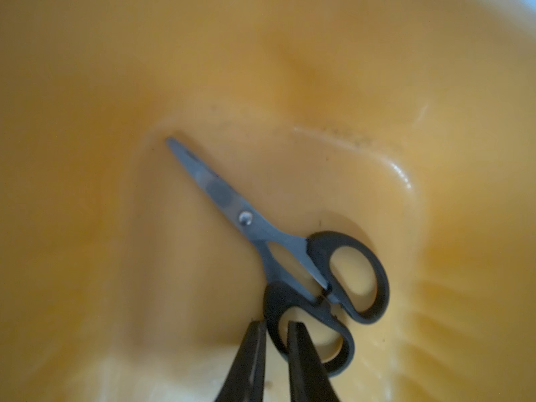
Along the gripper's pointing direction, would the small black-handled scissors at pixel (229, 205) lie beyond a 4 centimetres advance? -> No.
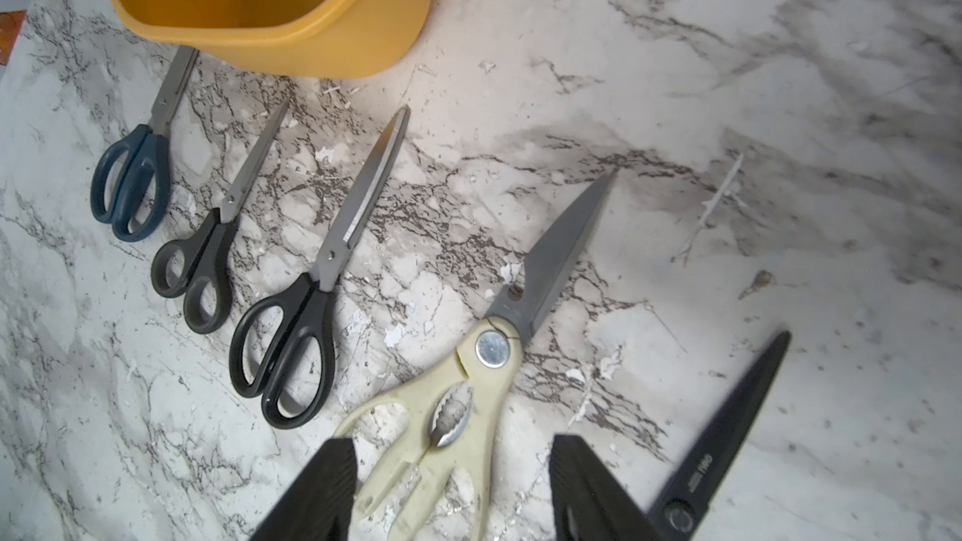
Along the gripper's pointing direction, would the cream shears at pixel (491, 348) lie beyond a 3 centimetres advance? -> Yes.
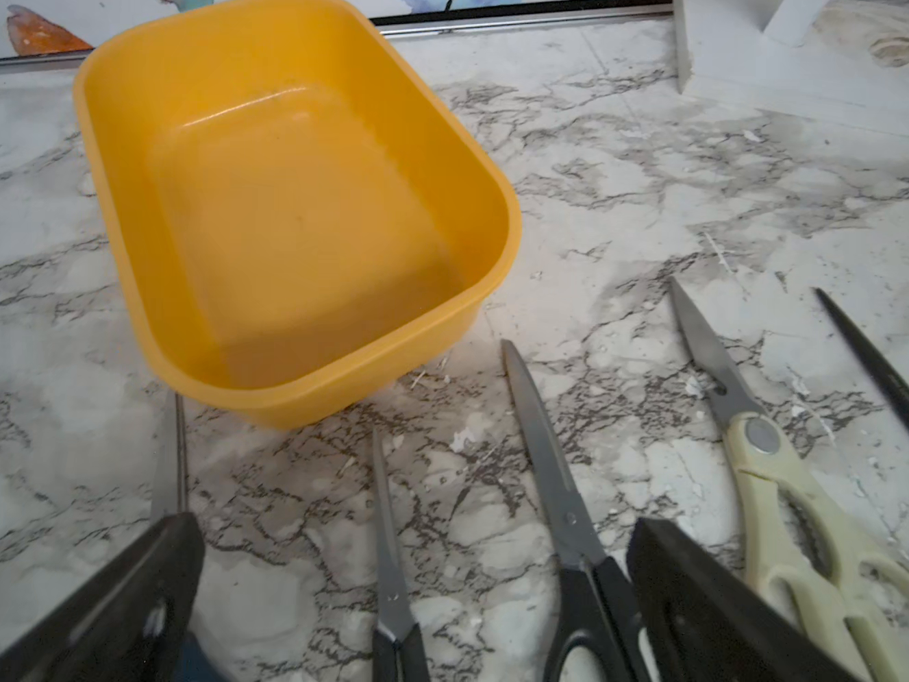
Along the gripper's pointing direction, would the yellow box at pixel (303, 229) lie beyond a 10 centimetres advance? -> Yes.
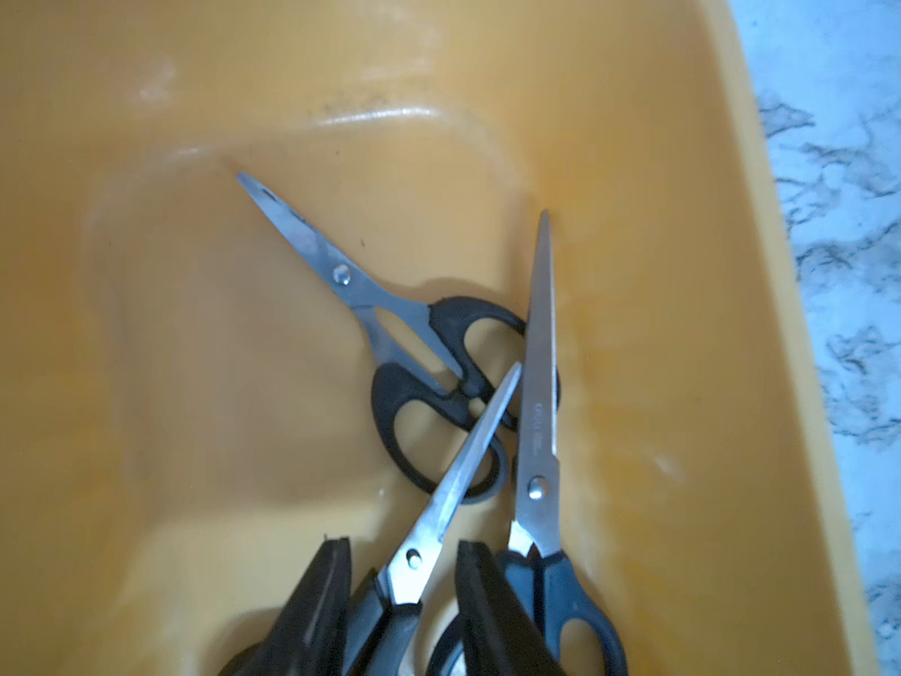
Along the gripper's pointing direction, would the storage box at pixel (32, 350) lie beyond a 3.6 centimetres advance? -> No.
